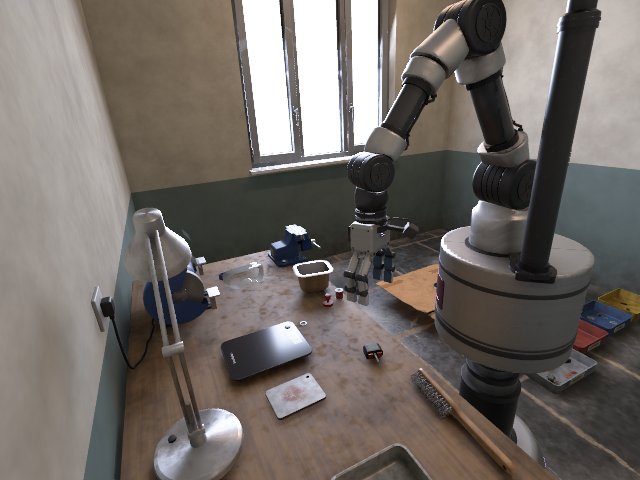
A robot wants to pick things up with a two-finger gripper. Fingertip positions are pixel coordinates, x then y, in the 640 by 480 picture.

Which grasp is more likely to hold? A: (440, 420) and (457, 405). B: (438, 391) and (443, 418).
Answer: A

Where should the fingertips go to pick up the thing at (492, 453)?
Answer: [[437, 421], [450, 394]]

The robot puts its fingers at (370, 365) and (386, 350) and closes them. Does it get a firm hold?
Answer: Yes

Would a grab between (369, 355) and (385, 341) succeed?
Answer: No

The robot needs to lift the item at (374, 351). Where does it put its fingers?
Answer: [[361, 347], [385, 359]]

